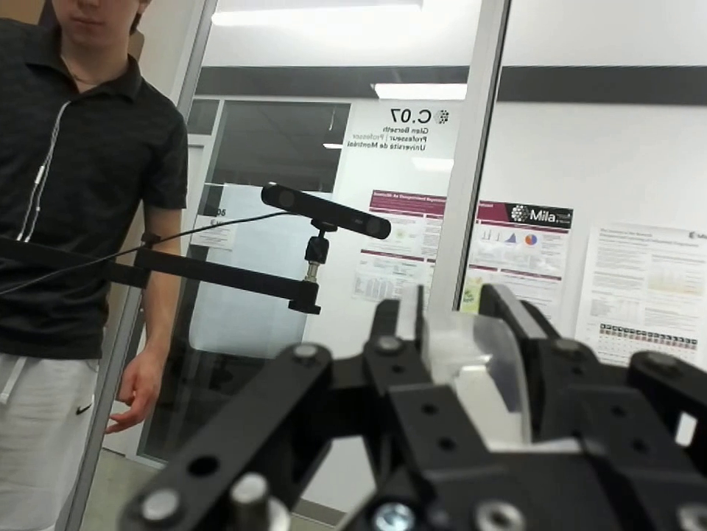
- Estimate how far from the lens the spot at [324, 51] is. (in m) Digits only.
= 2.92
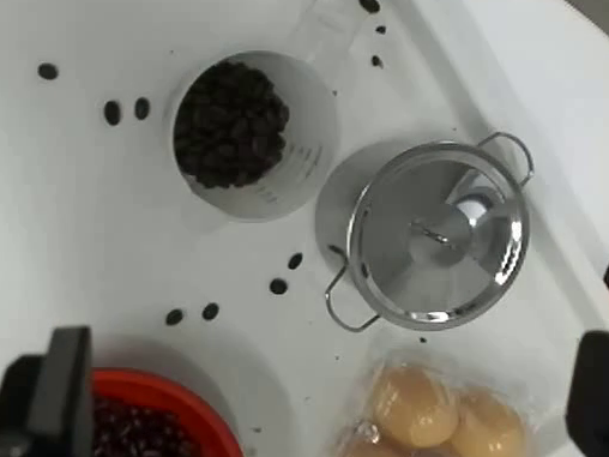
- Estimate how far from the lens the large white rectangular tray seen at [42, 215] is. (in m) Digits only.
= 0.49
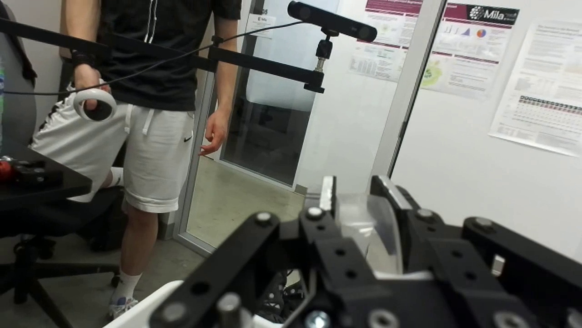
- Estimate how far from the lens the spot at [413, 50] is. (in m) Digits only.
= 1.20
